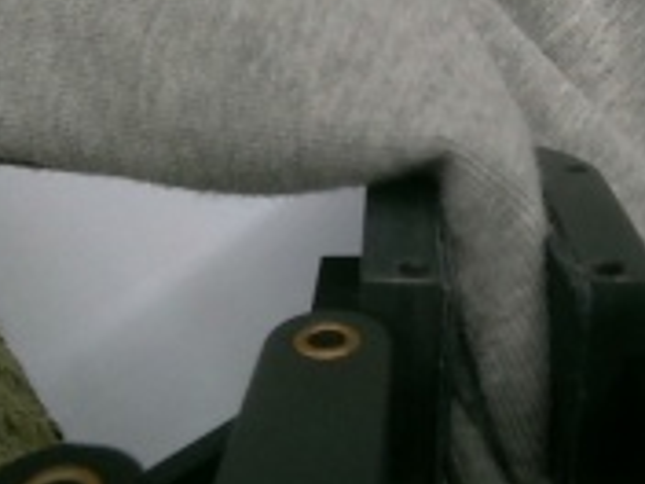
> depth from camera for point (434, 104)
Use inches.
3.3 in
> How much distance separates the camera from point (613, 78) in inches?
4.2 in
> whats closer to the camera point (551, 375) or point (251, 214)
Point (551, 375)
